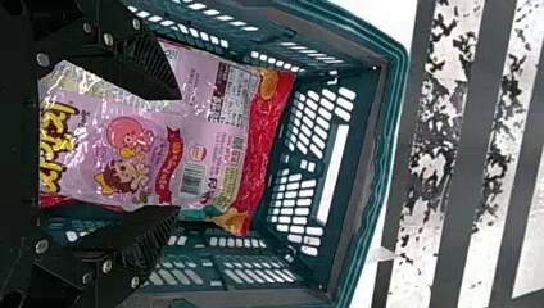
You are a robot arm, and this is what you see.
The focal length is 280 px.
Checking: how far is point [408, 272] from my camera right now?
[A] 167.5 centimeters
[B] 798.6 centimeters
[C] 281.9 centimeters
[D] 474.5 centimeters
A
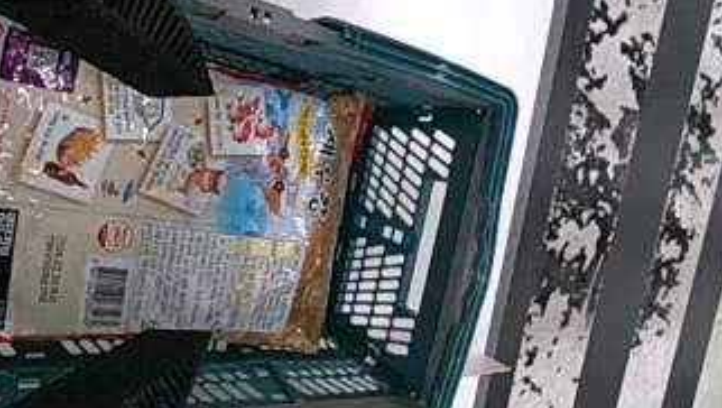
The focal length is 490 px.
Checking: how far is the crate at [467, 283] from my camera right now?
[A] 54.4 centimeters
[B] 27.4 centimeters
B
